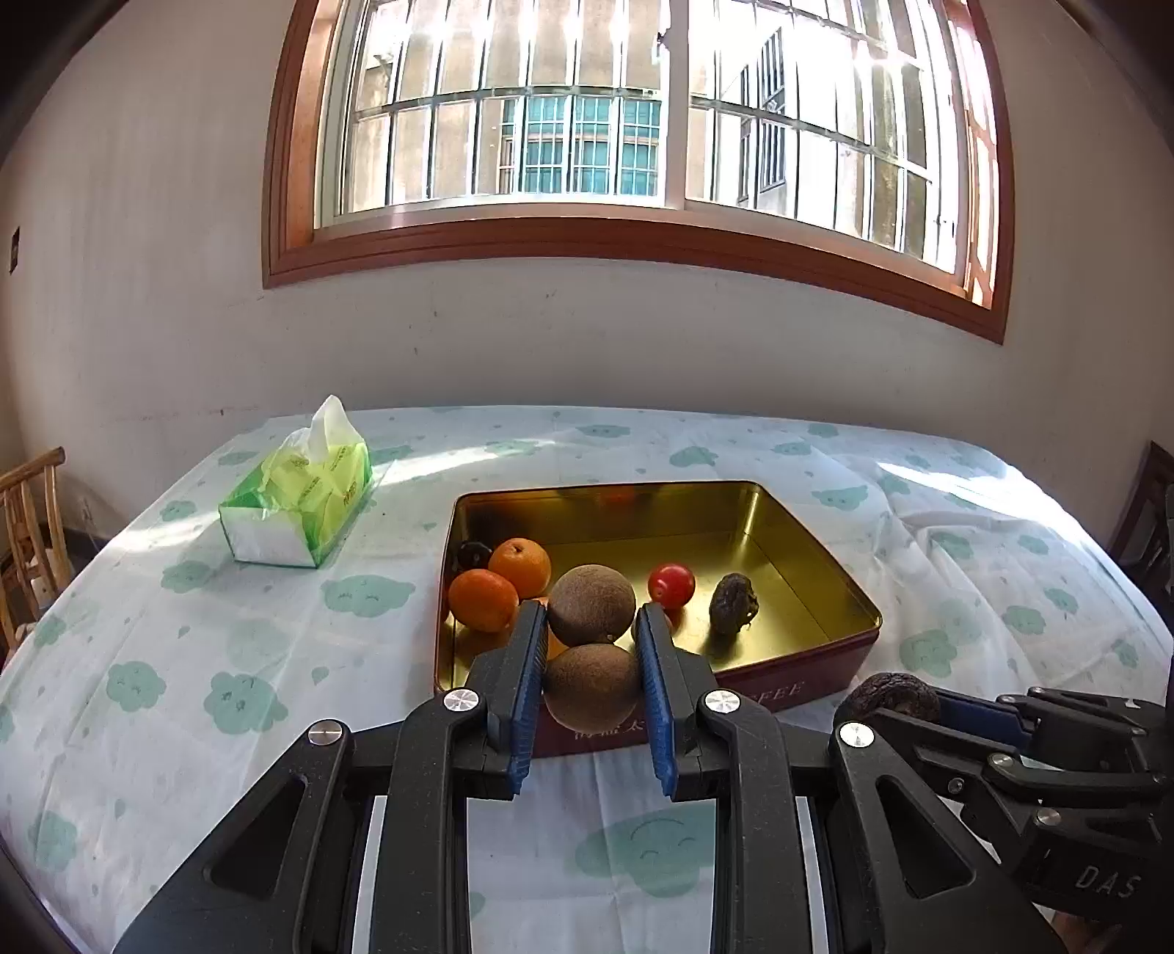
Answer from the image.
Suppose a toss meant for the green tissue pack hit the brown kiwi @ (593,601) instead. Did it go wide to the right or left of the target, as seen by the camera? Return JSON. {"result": "right"}
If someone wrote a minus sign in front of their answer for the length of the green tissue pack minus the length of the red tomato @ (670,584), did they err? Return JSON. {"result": "yes"}
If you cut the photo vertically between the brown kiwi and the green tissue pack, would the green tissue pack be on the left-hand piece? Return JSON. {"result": "yes"}
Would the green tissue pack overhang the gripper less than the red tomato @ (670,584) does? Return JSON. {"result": "no"}
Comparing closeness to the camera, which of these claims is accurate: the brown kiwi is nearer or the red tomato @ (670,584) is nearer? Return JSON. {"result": "the brown kiwi is nearer"}
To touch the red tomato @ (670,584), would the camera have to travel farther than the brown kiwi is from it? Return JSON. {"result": "yes"}
